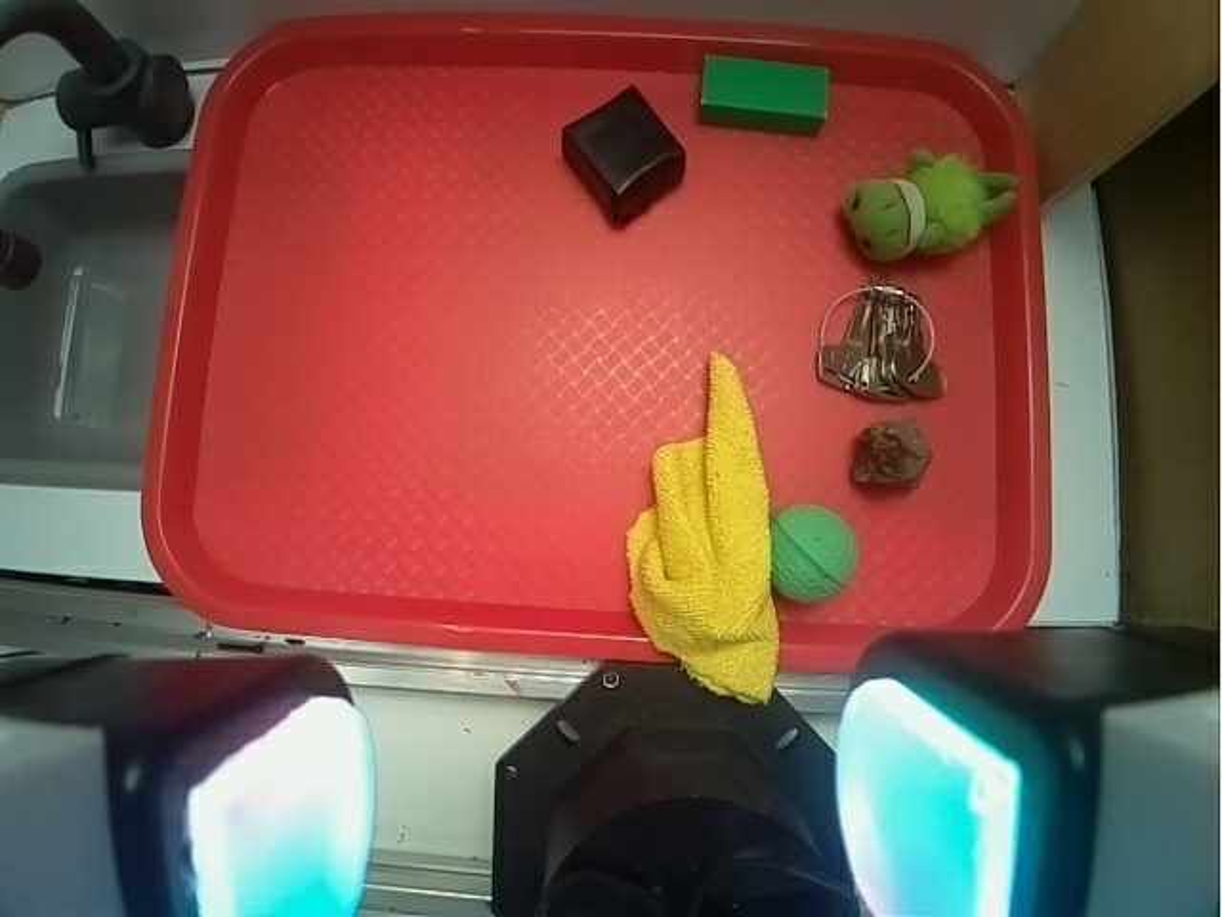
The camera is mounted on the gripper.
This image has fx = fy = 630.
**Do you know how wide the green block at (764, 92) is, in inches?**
It's about 1.4 inches across.

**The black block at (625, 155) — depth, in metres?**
Roughly 0.310 metres.

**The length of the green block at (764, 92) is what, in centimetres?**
Roughly 6.8 centimetres at its longest.

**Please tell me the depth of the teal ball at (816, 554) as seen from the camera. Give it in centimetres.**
Roughly 27.9 centimetres from the viewpoint.

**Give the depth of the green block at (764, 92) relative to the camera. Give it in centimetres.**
31.9 centimetres.

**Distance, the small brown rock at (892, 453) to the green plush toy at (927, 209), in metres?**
That's roughly 0.124 metres.

